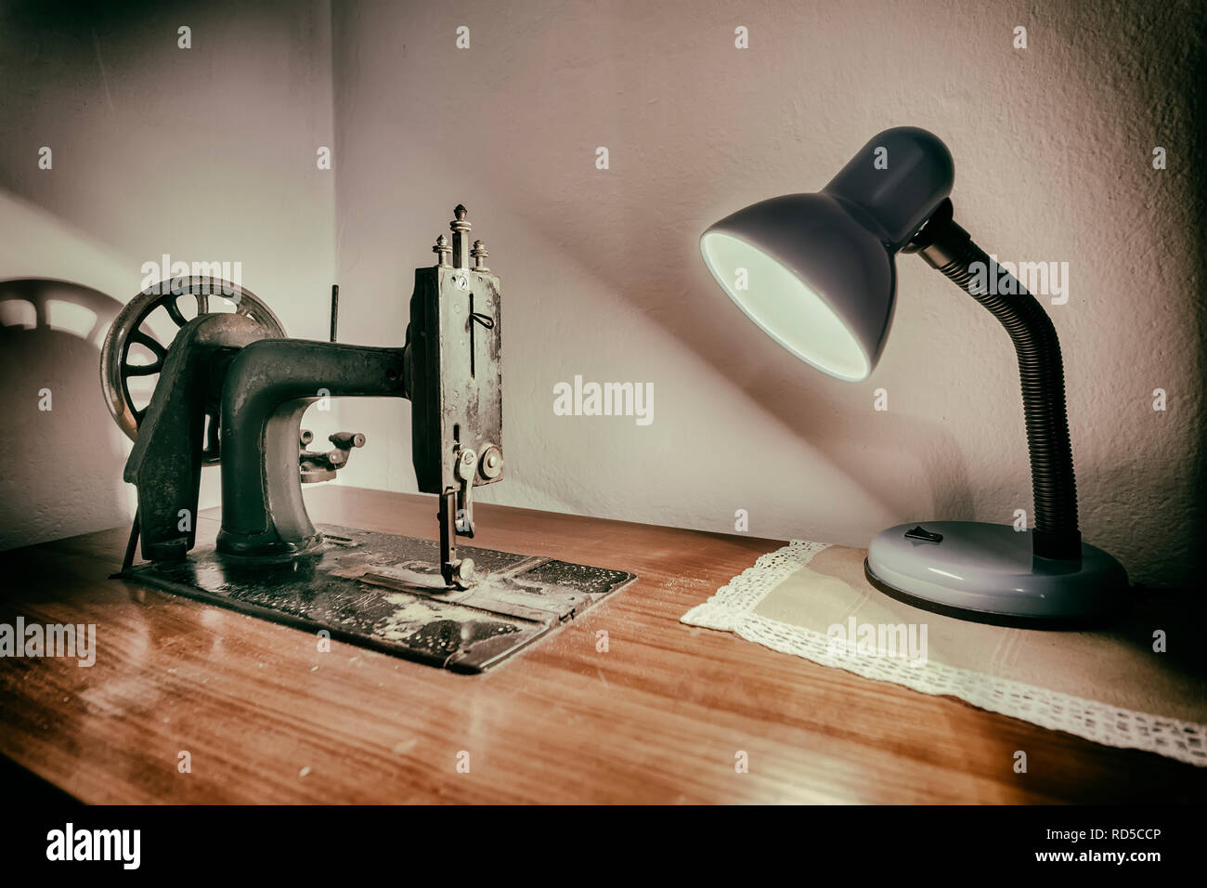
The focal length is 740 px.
Compute the norm of the vector from the sewing machine base plate at pixel (396,594) to the gray lamp base at pixel (994,577). (in centimeters) Approximately 38 centimeters.
depth of the sewing machine base plate at pixel (396,594) relative to the gray lamp shade at pixel (833,253), how much more
(in centimeters) Approximately 12 centimeters.
Give me the depth of the spot at pixel (165,45). (in centimeters) Approximately 75 centimeters.
i need the depth for the desk lamp at pixel (845,337)
(in centimeters) Approximately 44 centimeters.
